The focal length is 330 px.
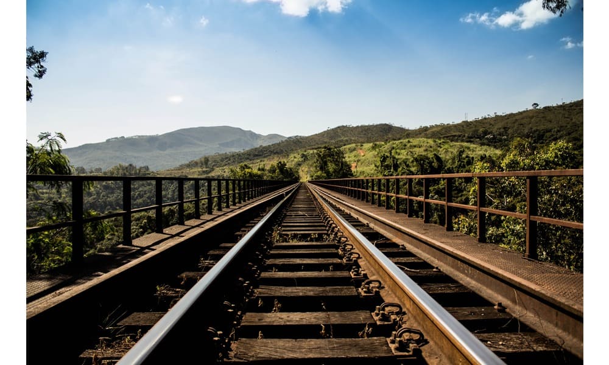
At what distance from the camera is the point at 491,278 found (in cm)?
336

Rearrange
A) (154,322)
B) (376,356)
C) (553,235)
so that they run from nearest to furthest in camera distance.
(376,356), (154,322), (553,235)

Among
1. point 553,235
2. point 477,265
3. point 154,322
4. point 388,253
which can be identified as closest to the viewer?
point 154,322

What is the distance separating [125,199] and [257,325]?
4267mm

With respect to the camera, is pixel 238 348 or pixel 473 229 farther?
pixel 473 229

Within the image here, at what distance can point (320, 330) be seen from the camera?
101 inches

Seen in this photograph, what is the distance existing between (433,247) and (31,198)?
38.8 ft

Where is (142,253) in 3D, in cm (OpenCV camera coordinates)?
(-236, 104, 483)

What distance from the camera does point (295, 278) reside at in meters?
3.71

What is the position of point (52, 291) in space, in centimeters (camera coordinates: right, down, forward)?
(-241, 105, 317)

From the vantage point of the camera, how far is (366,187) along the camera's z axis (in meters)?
14.2

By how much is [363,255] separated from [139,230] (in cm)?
1471

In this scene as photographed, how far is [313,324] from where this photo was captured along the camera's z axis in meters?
2.56

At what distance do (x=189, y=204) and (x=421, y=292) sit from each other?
50.2 meters

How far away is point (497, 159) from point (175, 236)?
35154 millimetres

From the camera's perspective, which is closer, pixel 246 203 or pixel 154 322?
pixel 154 322

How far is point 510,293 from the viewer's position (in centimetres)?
306

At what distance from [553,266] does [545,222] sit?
0.52 metres

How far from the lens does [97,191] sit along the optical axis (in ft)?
179

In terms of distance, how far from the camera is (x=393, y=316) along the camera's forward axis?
260cm

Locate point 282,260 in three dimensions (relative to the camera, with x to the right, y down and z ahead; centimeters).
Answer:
(-30, 106, 452)

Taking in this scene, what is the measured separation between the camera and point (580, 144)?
50281 mm

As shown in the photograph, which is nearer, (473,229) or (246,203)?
(246,203)
